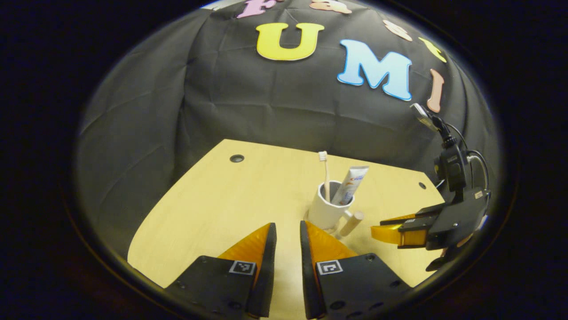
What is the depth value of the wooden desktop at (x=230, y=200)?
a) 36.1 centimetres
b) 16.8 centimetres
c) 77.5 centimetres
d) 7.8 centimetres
a
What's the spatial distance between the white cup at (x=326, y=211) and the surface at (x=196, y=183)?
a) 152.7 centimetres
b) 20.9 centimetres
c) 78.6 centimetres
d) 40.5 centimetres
d
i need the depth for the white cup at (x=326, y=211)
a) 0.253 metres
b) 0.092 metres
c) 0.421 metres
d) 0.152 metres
a
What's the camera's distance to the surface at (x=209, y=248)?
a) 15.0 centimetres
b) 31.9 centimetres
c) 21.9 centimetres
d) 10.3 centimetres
c
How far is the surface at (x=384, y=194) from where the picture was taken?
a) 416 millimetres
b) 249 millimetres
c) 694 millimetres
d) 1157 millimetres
a
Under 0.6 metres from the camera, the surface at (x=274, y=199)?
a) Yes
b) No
a
